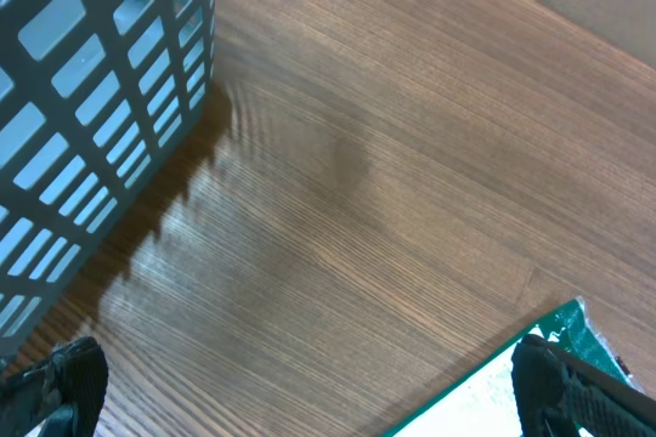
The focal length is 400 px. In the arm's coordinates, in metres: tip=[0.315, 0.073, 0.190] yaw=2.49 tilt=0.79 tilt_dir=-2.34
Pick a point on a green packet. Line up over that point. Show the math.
Green packet: pixel (471, 410)
Going straight down, the gripper lands at: (277, 356)
Offset right in the picture: about 0.145 m
Offset up in the picture: about -0.038 m
Picture right, in the arm's axes = (cos(yaw), sin(yaw)) = (cos(2.49), sin(2.49)) = (-0.795, 0.606)
Picture up, in the arm's axes = (-sin(yaw), cos(yaw)) = (-0.606, -0.795)
Move = offset right * picture right + offset up * picture up = 0.145 * (-0.795, 0.606) + (-0.038) * (-0.606, -0.795) = (-0.092, 0.118) m
Goal = tip + move = (0.315, 0.073) + (-0.092, 0.118) = (0.223, 0.191) m
Length of the move = sqrt((-0.092)^2 + 0.118^2) = 0.150 m
Lined up before moving (within 0.02 m)? 0.150 >= 0.02, so no
